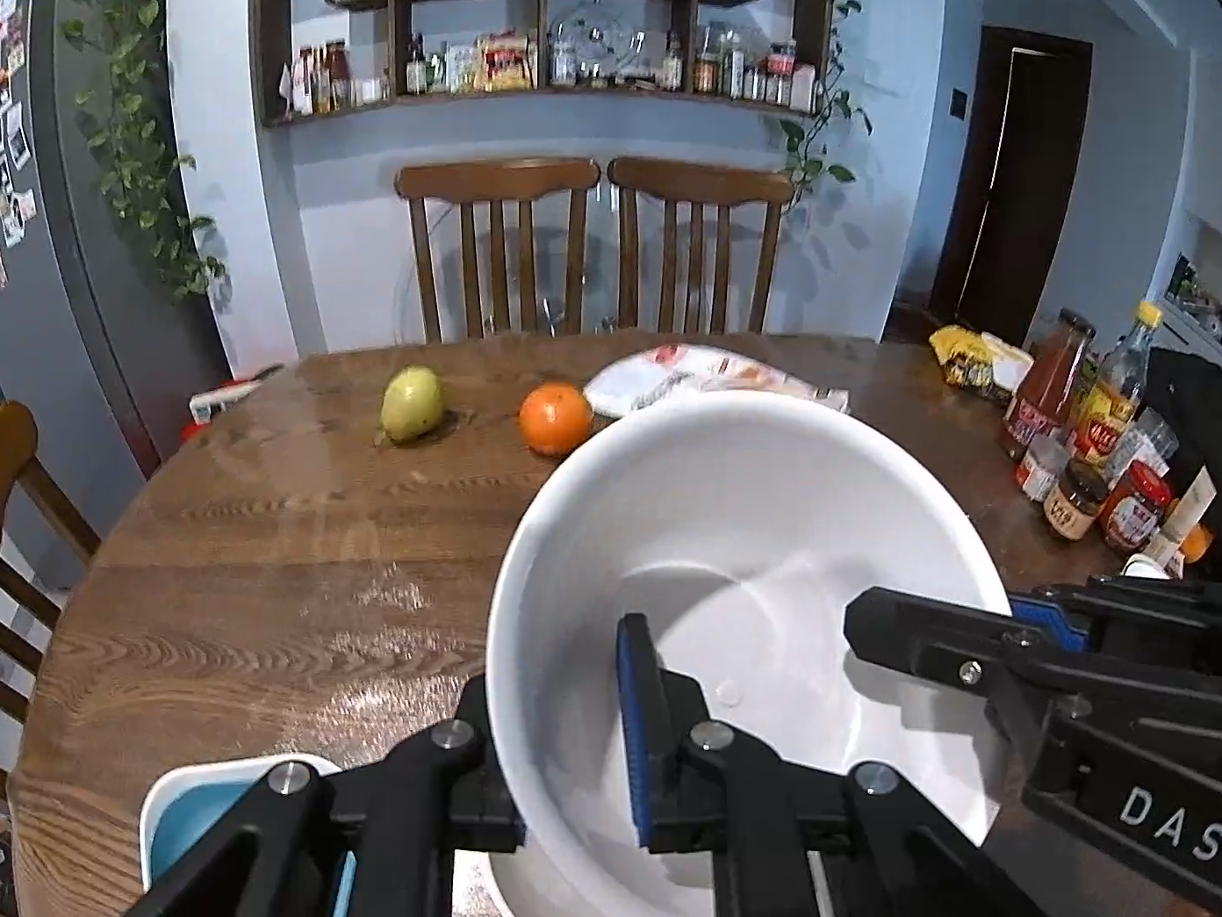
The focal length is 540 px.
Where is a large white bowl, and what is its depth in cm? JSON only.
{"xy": [762, 555], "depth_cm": 14.1}
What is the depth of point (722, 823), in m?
0.064
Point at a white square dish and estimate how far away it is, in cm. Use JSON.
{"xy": [191, 810], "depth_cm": 19.3}
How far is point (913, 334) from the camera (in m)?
2.720
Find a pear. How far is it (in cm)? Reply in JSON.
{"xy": [410, 403], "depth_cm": 43.8}
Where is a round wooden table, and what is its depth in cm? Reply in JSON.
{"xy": [279, 555], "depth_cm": 36.2}
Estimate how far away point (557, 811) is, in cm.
7.2
